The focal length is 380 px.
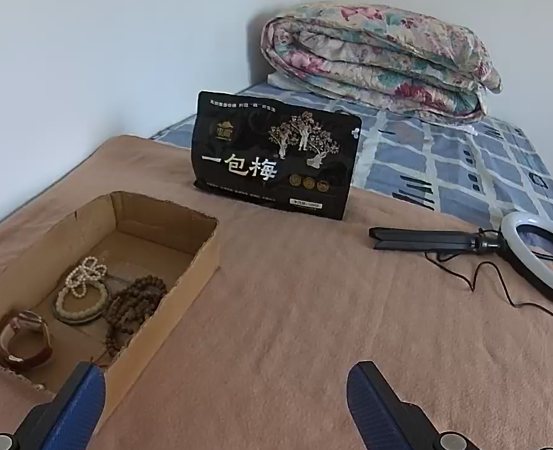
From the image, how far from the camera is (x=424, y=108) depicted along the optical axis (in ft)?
3.46

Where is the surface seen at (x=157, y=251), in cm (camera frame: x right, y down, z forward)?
(-14.3, 3.1, 44.1)

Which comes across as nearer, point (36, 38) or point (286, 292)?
point (286, 292)

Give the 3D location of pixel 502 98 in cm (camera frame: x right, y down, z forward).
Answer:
(93.8, -53.4, 130.6)

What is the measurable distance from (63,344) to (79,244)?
0.14 m

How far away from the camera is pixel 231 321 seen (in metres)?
0.37

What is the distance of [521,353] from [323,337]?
0.25 meters

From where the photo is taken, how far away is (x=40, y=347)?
0.29 m

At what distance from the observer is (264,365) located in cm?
33.0

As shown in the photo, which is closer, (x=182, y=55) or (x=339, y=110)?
(x=182, y=55)

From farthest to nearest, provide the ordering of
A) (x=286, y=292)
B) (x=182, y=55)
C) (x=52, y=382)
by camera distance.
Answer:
1. (x=182, y=55)
2. (x=286, y=292)
3. (x=52, y=382)

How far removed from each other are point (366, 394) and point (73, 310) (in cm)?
34.9

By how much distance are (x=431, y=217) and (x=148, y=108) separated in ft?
1.98

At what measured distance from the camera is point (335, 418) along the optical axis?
0.949 ft

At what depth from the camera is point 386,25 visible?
0.95 m

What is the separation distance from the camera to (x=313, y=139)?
1.656ft

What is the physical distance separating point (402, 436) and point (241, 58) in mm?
1168

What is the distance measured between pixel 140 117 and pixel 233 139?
0.34m

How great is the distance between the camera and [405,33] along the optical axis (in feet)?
3.07

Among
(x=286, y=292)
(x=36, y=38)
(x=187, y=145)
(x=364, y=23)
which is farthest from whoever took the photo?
(x=364, y=23)

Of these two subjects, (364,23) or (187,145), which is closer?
(187,145)

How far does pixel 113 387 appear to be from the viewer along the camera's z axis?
0.25 m

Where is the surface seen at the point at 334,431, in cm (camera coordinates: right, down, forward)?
(5.3, 16.8, 28.0)
